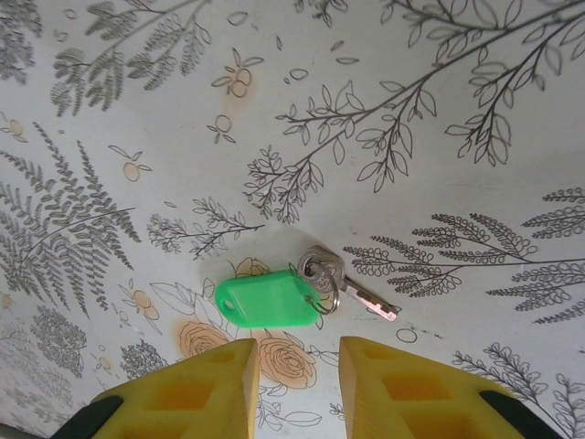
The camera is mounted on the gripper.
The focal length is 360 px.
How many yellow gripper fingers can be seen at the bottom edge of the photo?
Two fingers
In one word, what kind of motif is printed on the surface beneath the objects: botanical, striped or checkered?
Botanical
Would you say the bright green tag located at (260,300) is behind the spot at (558,23), depth-wise, from the camera's view? Yes or no?
yes
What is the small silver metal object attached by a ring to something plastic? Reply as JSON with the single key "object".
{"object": "key"}
